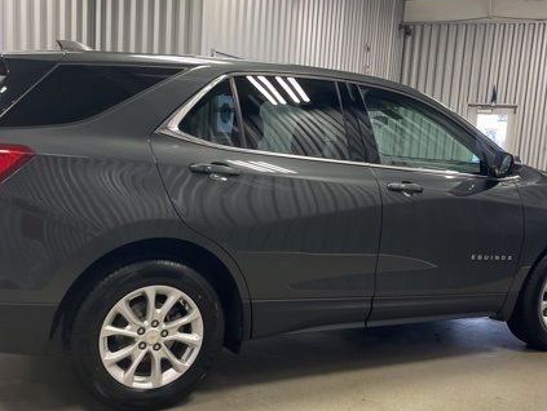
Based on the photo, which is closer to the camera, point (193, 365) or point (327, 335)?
point (193, 365)

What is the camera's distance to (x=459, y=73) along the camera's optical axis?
1390 centimetres

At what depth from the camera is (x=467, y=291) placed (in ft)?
11.4

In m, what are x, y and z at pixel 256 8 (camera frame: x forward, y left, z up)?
(8.10, 0.21, 2.47)

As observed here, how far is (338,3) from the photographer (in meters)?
10.4

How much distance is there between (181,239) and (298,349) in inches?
54.1

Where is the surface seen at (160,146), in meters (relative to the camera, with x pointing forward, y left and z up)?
(2.63, 0.46, 0.24)

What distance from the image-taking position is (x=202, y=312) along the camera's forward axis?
2704 millimetres

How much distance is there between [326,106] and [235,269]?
0.96 metres

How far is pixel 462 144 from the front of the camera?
11.6 ft

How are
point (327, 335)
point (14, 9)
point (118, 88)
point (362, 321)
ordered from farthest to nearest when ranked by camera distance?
point (14, 9) > point (327, 335) > point (362, 321) > point (118, 88)

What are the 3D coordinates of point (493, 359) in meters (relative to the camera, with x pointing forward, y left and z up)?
(3.70, -1.30, -0.92)

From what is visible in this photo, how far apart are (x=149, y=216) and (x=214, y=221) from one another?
0.93ft

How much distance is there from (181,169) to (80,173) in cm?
40

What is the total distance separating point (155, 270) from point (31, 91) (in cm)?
86

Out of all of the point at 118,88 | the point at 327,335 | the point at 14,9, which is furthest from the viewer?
the point at 14,9

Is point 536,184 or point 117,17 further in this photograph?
point 117,17

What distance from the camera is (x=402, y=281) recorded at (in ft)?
10.6

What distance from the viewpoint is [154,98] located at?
2.70m

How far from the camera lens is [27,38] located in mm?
6624

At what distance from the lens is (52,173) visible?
7.93 feet

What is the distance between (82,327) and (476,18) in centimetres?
1272

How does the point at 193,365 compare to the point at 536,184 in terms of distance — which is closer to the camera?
the point at 193,365
